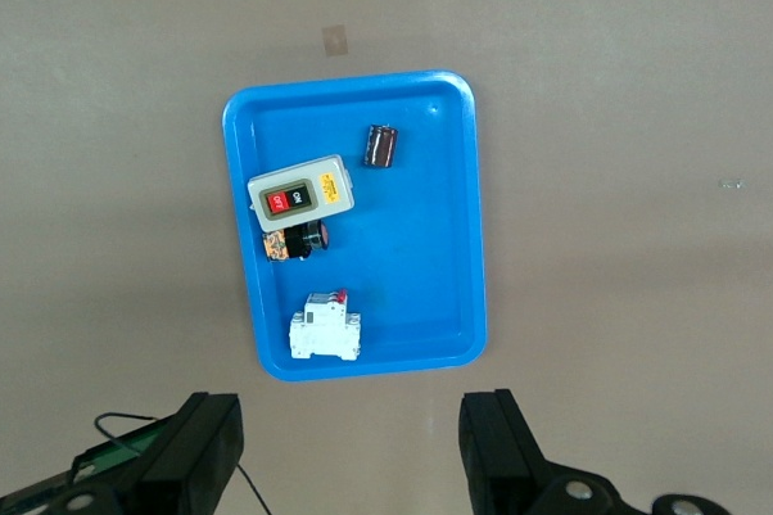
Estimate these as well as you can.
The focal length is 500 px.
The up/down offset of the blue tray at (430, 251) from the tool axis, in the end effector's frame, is 2 millimetres up.
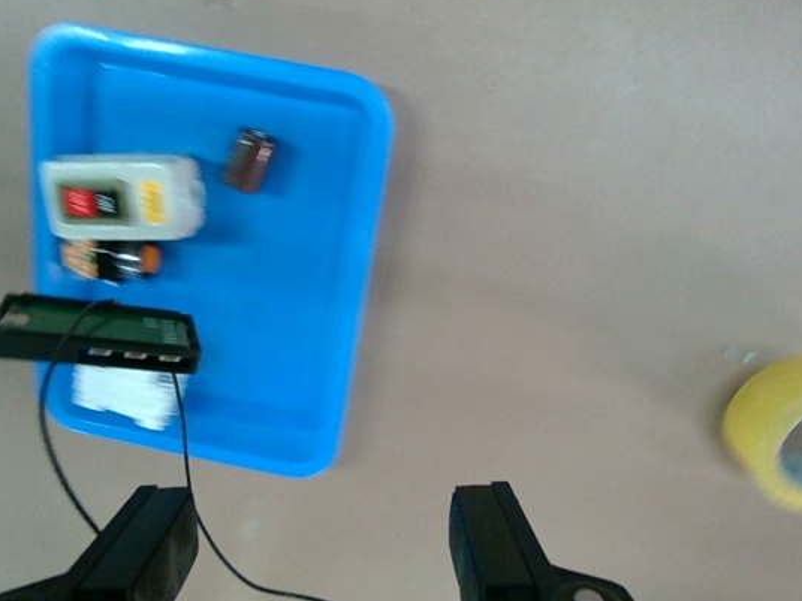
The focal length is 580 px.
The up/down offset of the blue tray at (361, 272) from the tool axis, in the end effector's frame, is 56 millimetres up.
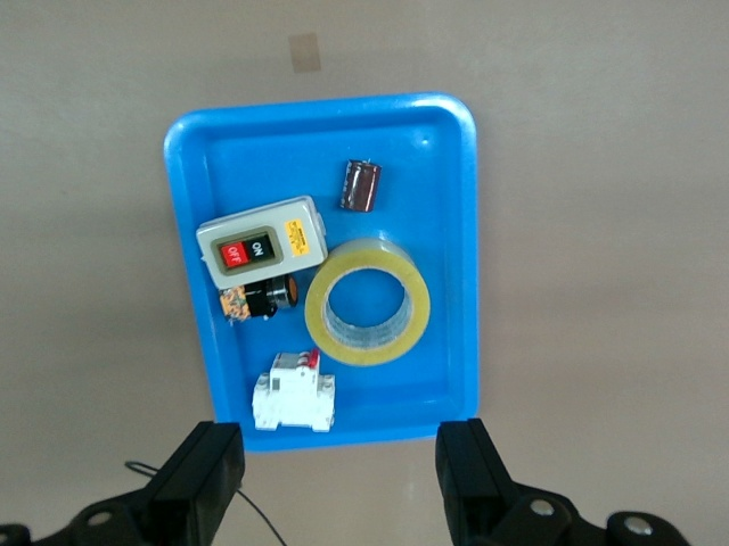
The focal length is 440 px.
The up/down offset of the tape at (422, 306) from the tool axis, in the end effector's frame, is 16 millimetres up.
